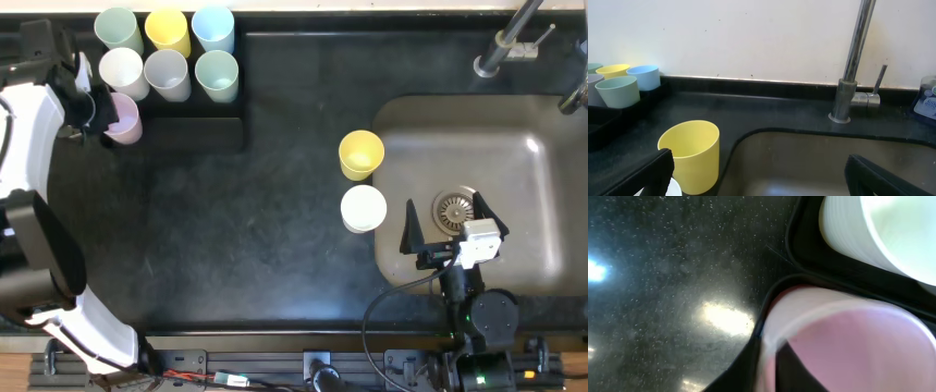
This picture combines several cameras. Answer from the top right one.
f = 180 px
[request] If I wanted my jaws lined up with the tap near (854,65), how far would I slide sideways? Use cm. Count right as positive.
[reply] 17.5
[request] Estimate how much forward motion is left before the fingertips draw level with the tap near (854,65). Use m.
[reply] 0.264
